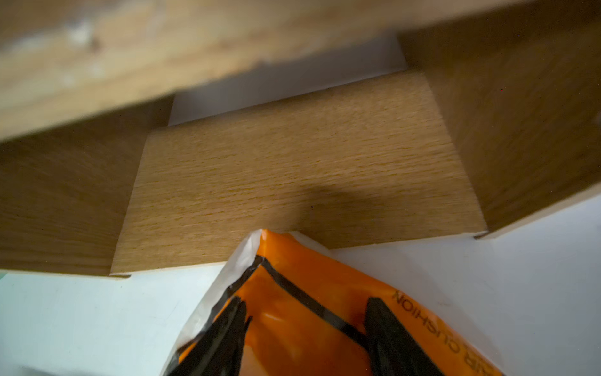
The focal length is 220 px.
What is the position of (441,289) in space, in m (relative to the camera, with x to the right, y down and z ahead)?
(0.097, 0.065, 0.148)

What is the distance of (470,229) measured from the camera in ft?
0.466

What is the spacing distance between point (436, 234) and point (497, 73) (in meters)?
0.092

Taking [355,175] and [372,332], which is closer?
[372,332]

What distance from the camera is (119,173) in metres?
0.209

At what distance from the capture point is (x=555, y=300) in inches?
5.26

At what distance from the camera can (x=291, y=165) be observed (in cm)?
19.0

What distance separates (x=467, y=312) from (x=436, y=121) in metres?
0.129

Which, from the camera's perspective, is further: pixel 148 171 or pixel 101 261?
pixel 148 171

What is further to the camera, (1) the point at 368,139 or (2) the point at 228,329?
(1) the point at 368,139

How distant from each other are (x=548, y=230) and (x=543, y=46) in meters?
0.126

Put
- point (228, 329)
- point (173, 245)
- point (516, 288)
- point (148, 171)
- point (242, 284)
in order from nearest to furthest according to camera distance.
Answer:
point (228, 329) < point (242, 284) < point (516, 288) < point (173, 245) < point (148, 171)

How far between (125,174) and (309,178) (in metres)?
0.185

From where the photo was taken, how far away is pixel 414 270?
15.6 centimetres

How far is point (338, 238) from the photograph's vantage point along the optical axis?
161mm

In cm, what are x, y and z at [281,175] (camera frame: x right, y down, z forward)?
(-1.7, -1.0, 18.9)

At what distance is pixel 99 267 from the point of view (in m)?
0.185

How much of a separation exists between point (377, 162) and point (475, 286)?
0.335 feet

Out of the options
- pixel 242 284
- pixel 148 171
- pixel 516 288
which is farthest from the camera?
pixel 148 171

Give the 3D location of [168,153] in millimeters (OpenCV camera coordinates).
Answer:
(-139, -34, 227)

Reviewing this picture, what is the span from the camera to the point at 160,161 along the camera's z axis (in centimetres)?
22.5

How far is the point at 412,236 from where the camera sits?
15.0cm

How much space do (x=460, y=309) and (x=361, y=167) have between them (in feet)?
0.364
